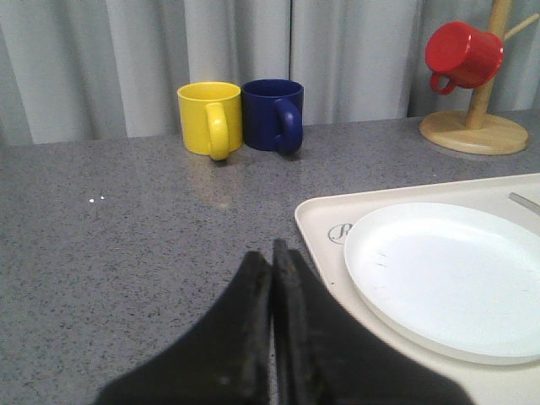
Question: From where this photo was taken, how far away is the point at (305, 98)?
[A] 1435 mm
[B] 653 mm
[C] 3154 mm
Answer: B

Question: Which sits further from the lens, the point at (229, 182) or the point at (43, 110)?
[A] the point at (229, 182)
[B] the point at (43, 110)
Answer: B

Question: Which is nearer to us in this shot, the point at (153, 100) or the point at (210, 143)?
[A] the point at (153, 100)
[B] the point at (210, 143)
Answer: B

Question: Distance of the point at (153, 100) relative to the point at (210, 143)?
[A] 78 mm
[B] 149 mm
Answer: B

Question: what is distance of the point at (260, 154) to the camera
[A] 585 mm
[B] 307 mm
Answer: A

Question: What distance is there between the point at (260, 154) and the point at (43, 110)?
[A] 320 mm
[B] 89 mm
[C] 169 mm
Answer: A

